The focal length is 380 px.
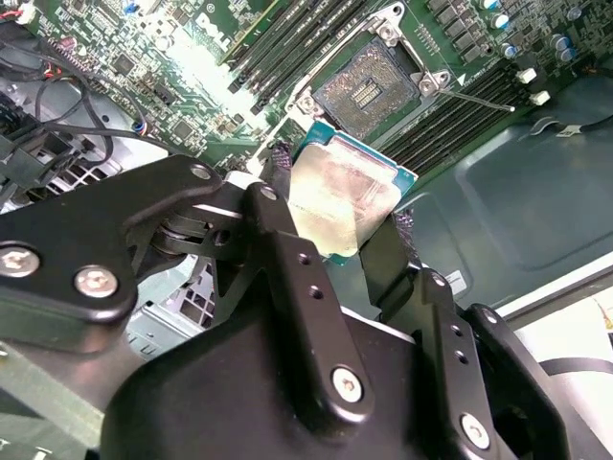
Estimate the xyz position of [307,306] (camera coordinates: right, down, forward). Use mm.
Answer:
(1, 15, 74)

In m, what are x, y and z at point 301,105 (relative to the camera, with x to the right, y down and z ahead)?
(-0.003, -0.088, 0.272)

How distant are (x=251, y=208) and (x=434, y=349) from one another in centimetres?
5.8

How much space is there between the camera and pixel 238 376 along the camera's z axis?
0.06m

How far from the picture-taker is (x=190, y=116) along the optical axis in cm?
28.7

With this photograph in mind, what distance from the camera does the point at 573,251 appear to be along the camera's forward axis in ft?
0.61

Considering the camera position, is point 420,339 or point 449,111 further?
point 449,111

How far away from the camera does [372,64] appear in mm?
258

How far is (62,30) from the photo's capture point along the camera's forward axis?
255 millimetres

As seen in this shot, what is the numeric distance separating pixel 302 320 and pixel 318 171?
0.08m

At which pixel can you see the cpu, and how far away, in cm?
[345,192], 14.2 cm

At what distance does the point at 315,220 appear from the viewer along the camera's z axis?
0.15m

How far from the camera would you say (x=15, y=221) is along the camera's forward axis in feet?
0.21

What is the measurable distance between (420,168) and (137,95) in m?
0.22

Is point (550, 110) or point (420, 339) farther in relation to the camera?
point (550, 110)

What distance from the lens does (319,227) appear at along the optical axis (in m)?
0.15

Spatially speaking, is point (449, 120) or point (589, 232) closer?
point (589, 232)

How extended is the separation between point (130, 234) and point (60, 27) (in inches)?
10.16
